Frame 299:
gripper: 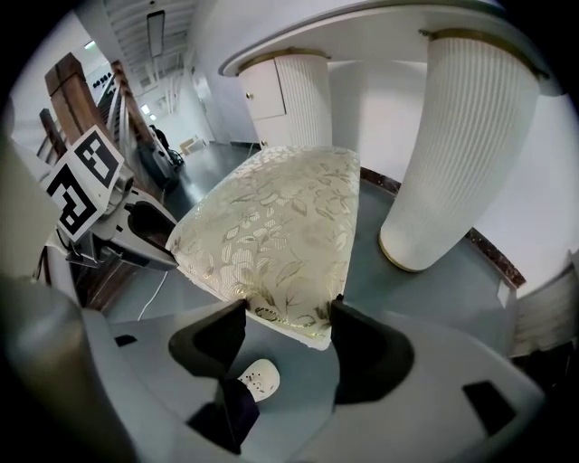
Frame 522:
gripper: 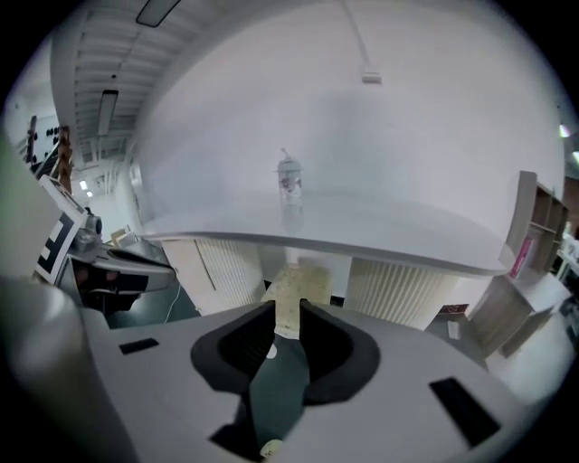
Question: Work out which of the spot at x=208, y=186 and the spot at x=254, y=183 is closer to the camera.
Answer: The spot at x=254, y=183.

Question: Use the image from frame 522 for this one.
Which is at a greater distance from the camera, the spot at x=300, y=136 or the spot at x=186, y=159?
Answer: The spot at x=186, y=159.

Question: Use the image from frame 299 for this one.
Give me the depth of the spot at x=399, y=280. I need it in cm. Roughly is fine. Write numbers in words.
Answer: Forty-four centimetres.

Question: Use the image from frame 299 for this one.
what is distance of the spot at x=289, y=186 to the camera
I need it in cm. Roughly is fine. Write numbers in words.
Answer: Fifteen centimetres.

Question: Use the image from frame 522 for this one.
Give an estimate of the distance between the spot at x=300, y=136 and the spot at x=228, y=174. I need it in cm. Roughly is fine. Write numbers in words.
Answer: Fifty-three centimetres.

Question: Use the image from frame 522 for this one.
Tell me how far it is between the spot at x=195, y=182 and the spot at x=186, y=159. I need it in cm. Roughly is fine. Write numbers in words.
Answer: Twenty-five centimetres.

